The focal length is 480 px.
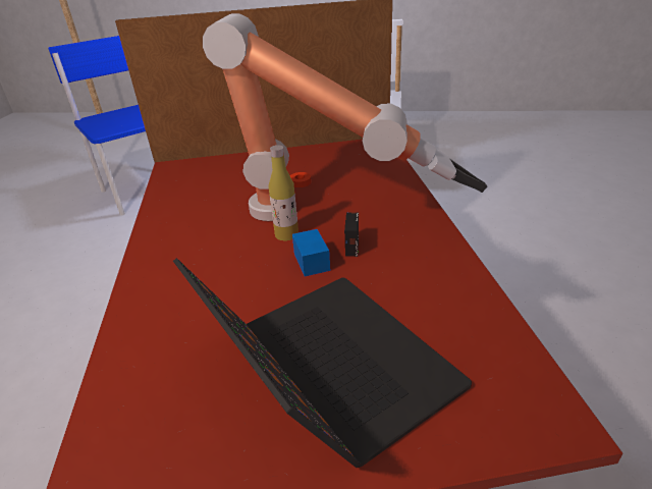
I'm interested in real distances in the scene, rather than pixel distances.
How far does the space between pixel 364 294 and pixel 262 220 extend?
0.410m

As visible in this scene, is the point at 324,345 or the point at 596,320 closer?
the point at 324,345

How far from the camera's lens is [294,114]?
1633 millimetres

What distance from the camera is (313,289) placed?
1.010 metres

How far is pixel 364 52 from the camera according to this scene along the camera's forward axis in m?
1.556

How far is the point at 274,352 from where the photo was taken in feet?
2.793

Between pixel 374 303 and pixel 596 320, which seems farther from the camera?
pixel 596 320

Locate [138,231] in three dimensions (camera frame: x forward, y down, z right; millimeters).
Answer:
(1242, -33, -491)

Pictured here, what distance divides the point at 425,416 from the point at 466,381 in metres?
0.099

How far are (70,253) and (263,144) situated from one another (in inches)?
67.70

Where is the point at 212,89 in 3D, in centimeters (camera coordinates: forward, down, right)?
(154.3, -50.4, -36.9)

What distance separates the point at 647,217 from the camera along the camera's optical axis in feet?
7.887

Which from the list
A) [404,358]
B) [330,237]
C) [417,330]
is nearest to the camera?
[404,358]

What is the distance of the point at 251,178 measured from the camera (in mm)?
1193

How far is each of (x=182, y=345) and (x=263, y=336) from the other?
6.05 inches

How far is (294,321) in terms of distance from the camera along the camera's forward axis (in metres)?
0.914

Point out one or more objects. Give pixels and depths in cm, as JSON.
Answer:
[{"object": "bottle", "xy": [282, 197], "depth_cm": 110.2}, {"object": "block", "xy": [311, 253], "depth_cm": 102.3}, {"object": "laptop", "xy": [342, 367], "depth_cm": 81.5}, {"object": "box", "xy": [351, 233], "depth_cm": 106.5}]

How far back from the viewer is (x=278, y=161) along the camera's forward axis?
3.503 feet
